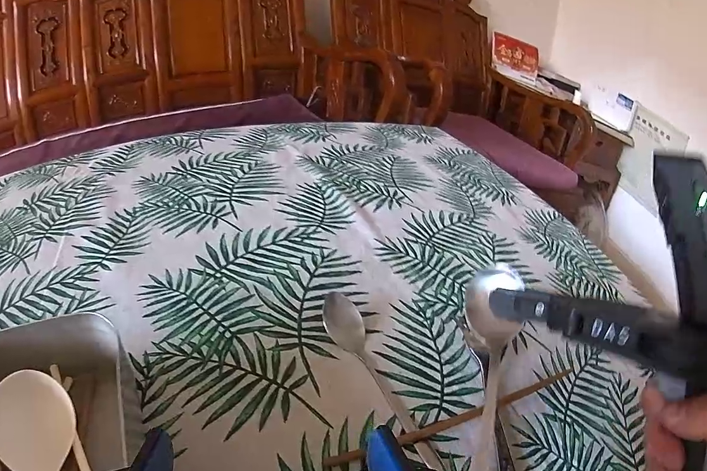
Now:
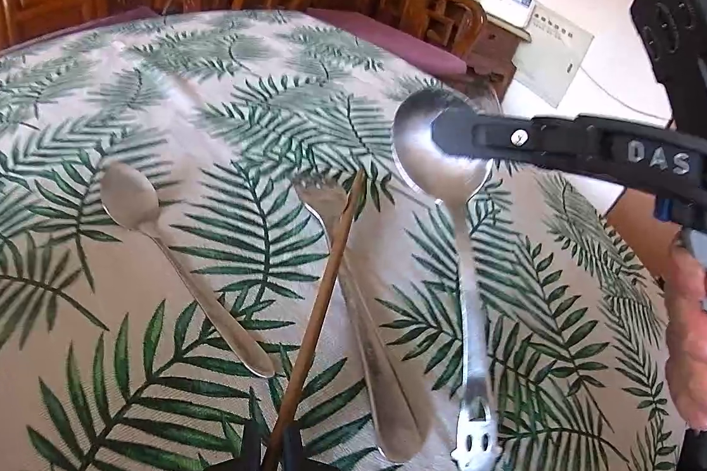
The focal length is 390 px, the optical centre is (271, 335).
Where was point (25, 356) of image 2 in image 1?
[264, 436]
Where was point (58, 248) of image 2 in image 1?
[285, 354]
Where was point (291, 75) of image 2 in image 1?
[446, 211]
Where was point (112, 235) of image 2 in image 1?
[329, 352]
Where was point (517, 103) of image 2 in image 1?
[622, 211]
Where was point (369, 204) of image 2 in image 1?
[510, 347]
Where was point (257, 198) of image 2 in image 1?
[434, 336]
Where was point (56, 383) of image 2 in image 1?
[292, 461]
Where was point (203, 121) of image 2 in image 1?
[385, 255]
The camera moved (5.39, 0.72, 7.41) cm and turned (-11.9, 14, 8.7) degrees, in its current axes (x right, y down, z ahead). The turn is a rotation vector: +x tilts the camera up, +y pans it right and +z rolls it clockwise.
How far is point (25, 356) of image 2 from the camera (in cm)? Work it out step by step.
Match in image 1: (264, 436)
Lens distortion: too large to triangulate
Estimated depth: about 14.4 cm
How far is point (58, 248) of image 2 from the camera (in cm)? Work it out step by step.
Match in image 1: (285, 354)
Lens distortion: too large to triangulate
Estimated depth: about 17.6 cm
